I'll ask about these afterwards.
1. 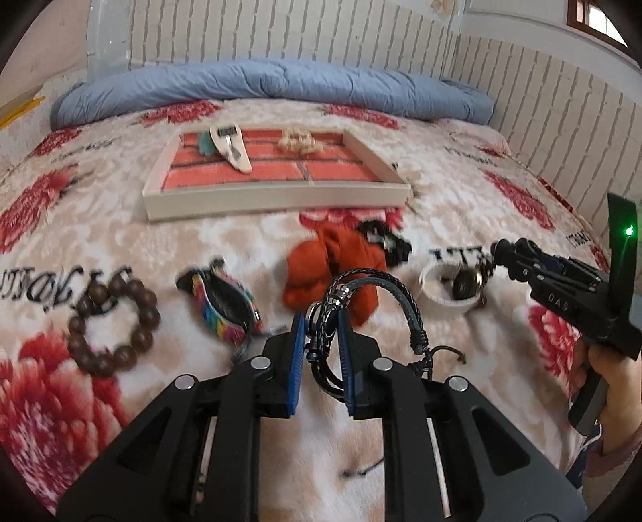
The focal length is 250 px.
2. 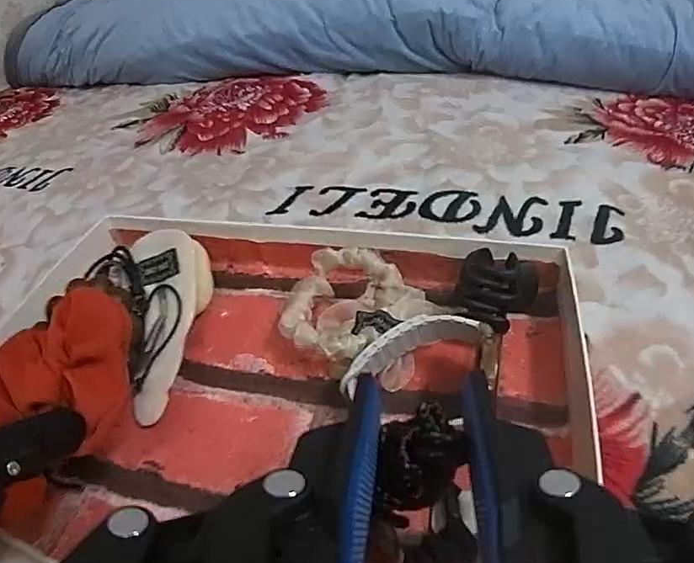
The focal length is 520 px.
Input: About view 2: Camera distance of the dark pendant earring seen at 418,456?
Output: about 11.0 cm
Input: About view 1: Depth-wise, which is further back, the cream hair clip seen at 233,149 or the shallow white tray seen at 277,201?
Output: the cream hair clip
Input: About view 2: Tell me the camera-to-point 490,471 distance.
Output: about 8.3 cm
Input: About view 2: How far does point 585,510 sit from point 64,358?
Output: about 19.1 cm
